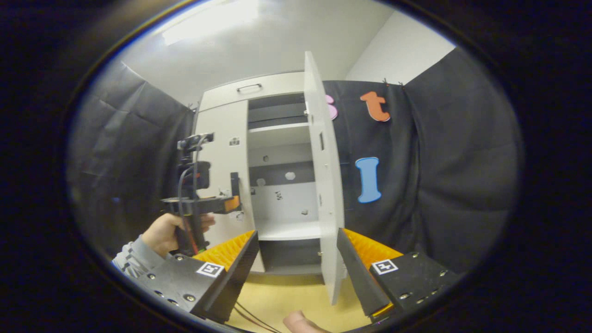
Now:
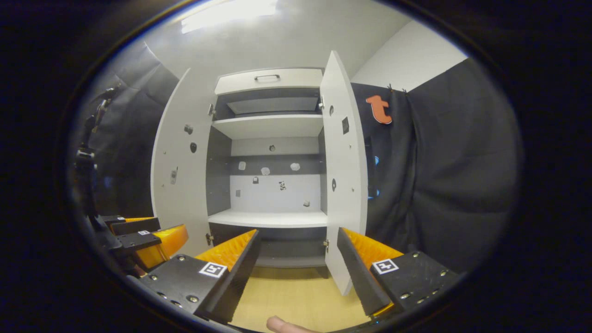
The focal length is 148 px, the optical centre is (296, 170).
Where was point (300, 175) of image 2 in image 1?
[296, 184]
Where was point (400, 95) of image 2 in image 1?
[397, 88]
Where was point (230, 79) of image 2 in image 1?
[214, 92]
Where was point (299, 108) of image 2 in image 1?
[287, 115]
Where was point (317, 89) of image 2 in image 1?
[302, 94]
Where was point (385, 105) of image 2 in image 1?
[382, 101]
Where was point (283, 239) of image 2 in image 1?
[284, 247]
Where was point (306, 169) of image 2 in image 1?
[301, 177]
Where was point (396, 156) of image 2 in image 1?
[397, 155]
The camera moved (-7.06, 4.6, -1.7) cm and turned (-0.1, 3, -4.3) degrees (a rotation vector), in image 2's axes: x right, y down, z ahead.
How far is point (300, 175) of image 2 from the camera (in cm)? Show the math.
Match in image 1: (296, 184)
Lens distortion: small
Without the rotation = (296, 184) rotated by (0.1, -3, 4.3) degrees = (287, 183)
Disparity in x = 287 - 300 = -13 px
Pixels from centre = 287 - 296 = -9 px
Depth = (focal length * move right - pixels from centre * move ahead) / disparity = (148 * (-7.06) - (-9) * (-1.7)) / (-13) = (-1044.88 - 15.3) / (-13) = -1060.18 / (-13) = 81.6 cm
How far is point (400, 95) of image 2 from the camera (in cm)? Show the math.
Match in image 1: (397, 88)
Lens distortion: too large to triangulate
Depth by eye ≈ 96.2 cm
